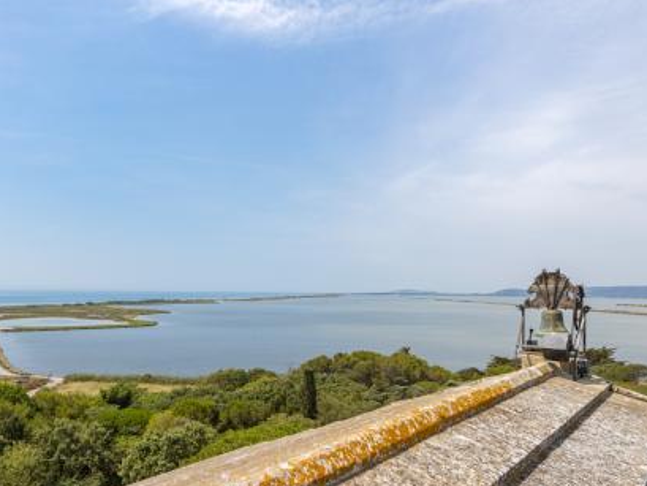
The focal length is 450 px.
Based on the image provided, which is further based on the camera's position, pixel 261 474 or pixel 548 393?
pixel 548 393

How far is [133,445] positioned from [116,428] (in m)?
6.82

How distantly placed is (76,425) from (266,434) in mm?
8535

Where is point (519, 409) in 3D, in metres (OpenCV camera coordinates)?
(2.35, 2.07, 5.69)

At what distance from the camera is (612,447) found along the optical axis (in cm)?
525

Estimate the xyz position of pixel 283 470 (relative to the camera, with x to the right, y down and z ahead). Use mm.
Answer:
(-253, 1420, 2687)

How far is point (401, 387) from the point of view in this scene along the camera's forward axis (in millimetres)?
40075

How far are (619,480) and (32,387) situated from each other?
49.5 meters

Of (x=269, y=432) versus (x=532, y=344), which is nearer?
(x=532, y=344)

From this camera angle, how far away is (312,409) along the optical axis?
91.8 ft

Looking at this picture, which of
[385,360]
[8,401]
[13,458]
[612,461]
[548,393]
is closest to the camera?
[612,461]

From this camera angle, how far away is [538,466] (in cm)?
432

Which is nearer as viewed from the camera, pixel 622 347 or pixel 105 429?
pixel 105 429

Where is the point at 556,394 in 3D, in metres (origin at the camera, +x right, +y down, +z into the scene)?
(3.33, 2.27, 6.86)

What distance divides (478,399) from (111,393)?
33.1m

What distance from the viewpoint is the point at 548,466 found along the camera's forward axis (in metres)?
4.34

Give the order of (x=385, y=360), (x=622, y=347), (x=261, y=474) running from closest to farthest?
(x=261, y=474), (x=385, y=360), (x=622, y=347)

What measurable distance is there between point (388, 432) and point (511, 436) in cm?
167

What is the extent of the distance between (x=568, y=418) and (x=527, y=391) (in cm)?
108

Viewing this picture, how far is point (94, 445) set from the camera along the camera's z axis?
54.1ft

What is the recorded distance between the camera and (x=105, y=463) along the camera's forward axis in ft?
54.6

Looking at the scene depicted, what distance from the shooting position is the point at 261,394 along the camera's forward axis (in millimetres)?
31954

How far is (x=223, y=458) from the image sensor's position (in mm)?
4325
